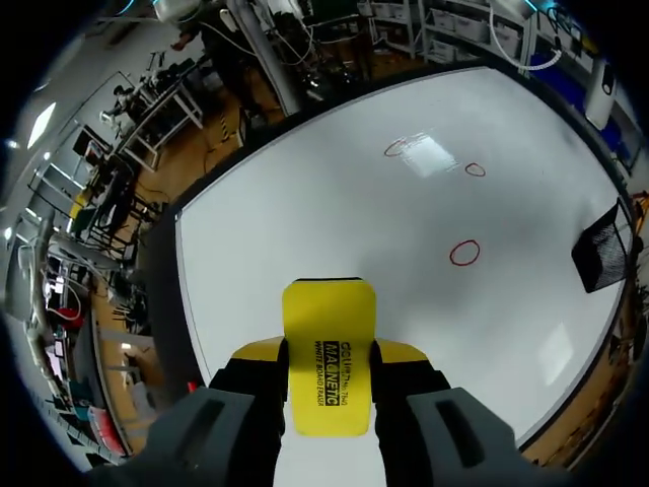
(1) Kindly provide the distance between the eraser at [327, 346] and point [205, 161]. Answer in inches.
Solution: ~91.9 inches
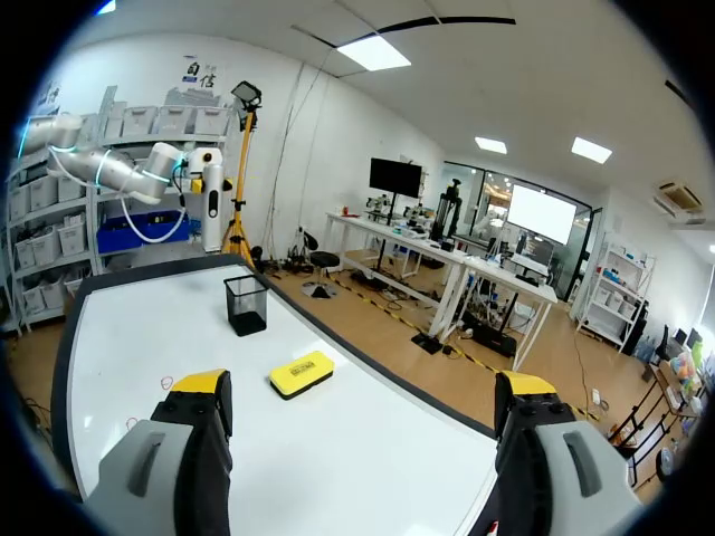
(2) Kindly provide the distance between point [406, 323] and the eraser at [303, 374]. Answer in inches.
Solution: ~73.7 inches
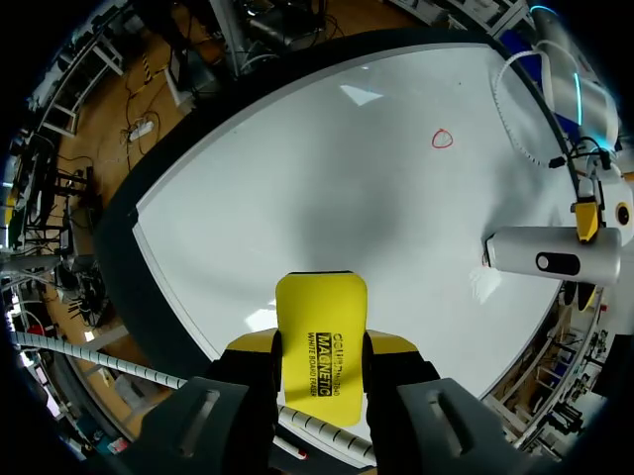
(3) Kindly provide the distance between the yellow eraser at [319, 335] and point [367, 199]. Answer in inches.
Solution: ~5.8 inches
